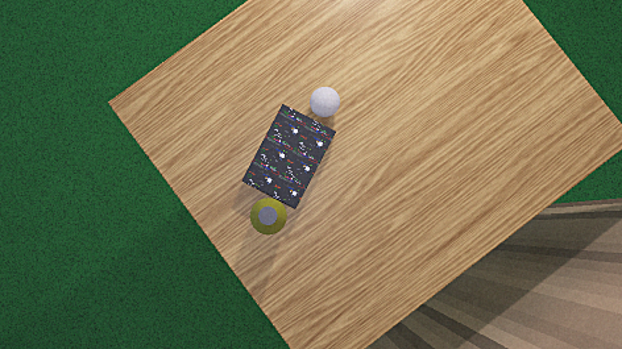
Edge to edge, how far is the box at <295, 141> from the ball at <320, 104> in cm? 1.2
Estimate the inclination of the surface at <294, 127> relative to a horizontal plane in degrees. 0
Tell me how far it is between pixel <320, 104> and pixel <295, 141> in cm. 8.2
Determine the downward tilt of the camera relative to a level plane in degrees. 83
